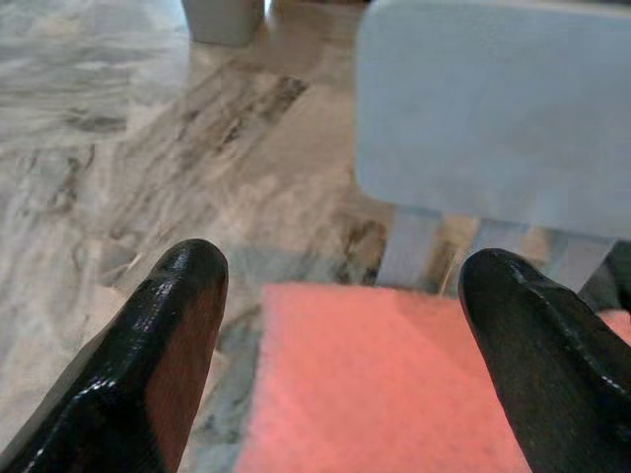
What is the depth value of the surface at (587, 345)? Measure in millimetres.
Looks like 64 mm.
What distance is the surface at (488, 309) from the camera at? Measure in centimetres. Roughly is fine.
Somewhere near 9 cm.
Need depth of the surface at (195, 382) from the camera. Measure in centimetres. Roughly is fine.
8 cm or so.
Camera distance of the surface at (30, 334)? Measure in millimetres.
The camera is 773 mm from the surface at (30, 334).
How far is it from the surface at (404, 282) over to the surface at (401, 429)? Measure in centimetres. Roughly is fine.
approx 17 cm
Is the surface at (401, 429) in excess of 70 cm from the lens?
Nope
